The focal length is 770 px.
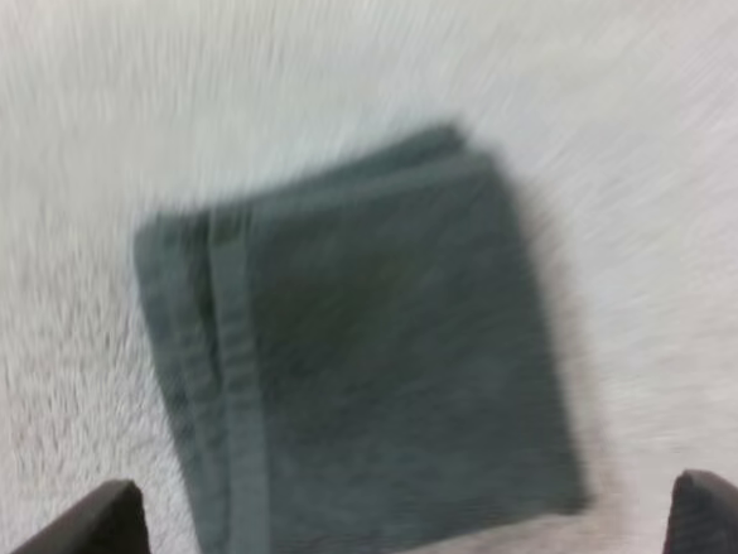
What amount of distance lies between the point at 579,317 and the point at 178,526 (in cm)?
18.2

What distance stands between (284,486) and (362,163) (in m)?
0.128

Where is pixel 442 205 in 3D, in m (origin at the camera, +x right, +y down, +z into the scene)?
(0.028, -0.027, 0.292)

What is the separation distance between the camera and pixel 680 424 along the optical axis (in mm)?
309

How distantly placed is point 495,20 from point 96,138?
162 millimetres

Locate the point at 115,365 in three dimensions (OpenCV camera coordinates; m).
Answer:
(-0.102, 0.036, 0.311)

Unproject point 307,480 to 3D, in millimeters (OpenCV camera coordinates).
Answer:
(-23, 77, 291)

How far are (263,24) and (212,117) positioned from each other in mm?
41

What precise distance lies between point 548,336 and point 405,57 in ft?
0.403

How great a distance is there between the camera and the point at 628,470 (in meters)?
0.310

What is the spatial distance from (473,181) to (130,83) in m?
0.139

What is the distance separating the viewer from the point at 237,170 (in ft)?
1.003

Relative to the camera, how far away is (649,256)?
307 mm

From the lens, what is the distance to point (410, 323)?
0.960 ft

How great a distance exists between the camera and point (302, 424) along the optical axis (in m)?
0.285

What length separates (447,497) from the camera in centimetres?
29.6

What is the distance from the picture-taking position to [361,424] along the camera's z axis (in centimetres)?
28.4

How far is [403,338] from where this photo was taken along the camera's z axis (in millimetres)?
285
